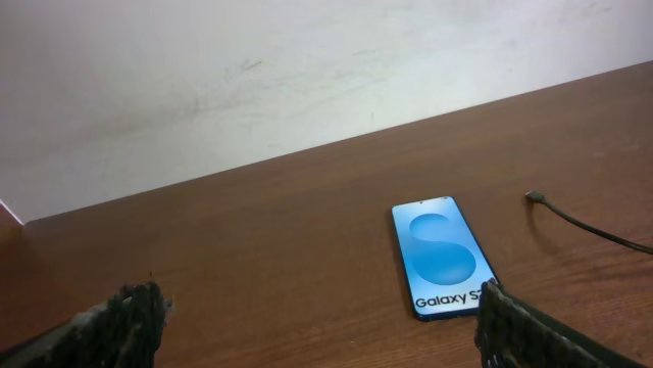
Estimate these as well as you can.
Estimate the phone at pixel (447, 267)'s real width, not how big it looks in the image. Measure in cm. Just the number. 7.5
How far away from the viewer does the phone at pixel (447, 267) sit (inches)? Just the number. 12.1
